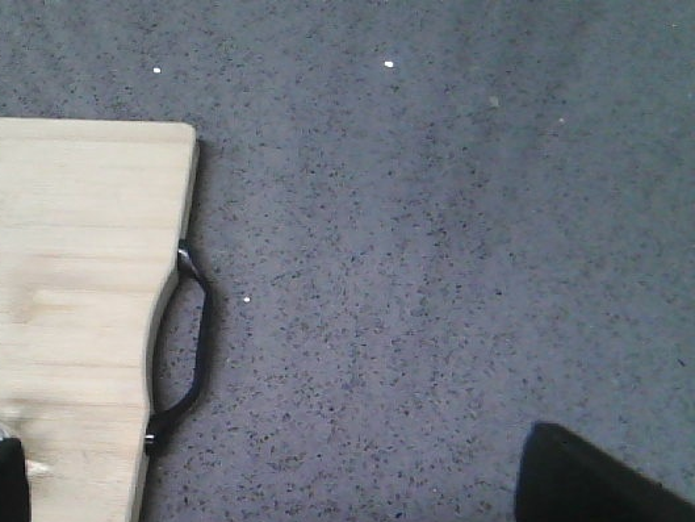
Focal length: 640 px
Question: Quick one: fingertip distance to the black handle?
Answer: 17.7 cm.

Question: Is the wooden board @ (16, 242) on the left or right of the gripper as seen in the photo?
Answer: Left.

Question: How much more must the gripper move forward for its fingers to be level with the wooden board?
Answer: 22.6 cm.

